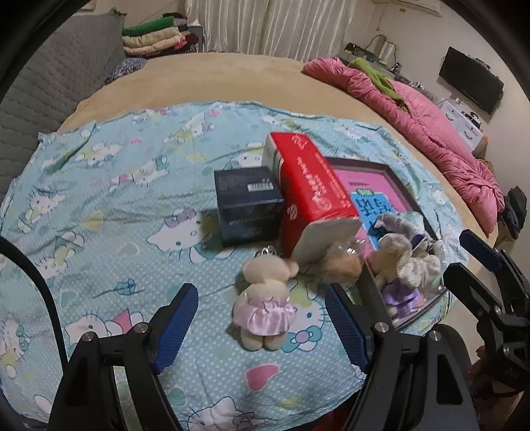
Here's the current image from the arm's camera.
> width of the dark box at column 247, row 206 more than 29 millimeters?
yep
> Camera directions only: what left/right, up/down and forward/back move takes the pink skirt at column 265, row 305 to the dark box at column 247, row 206? Answer in millimeters. Roughly is fine. Positive means right and down and forward.
-19, -96, +35
